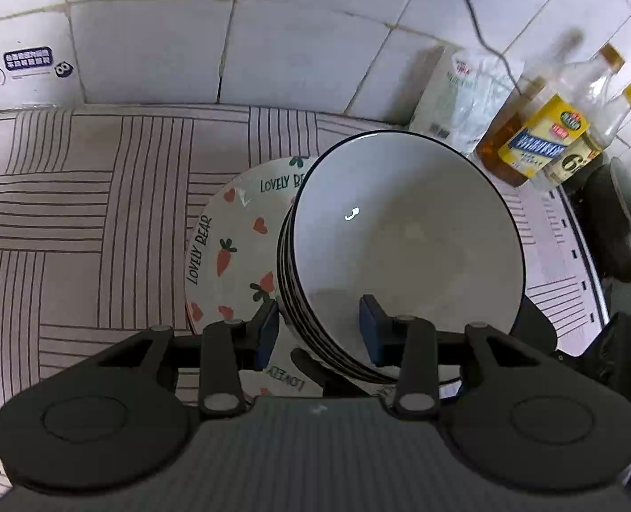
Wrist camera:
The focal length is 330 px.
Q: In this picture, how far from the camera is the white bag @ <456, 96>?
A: about 29.0 cm
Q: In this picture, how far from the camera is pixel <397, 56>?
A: about 28.7 cm
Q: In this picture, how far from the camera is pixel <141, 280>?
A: about 22.2 cm
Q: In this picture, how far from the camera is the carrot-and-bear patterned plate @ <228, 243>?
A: about 22.6 cm
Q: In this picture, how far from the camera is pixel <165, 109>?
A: about 27.9 cm
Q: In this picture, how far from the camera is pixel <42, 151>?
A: about 22.0 cm
